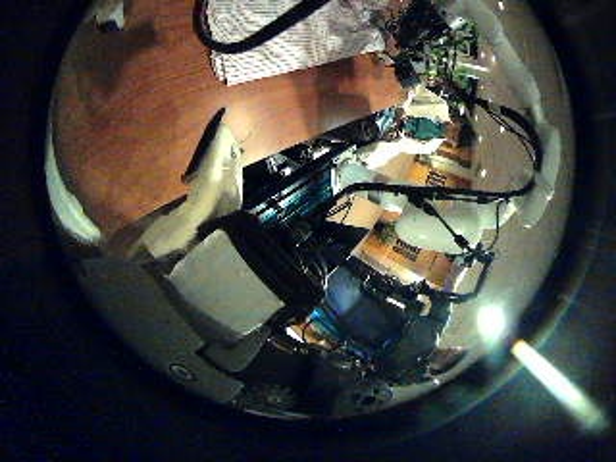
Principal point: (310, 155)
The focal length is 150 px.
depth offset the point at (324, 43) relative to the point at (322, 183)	-8.9 inches.
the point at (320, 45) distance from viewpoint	8.5 inches.
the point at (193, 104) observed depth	5.4 inches.
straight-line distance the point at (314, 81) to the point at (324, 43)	2.9 inches.
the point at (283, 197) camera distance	14.0 inches.
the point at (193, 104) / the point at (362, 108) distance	15.1 inches.
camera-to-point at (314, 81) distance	9.9 inches.
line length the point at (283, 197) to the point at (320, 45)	13.4 inches.
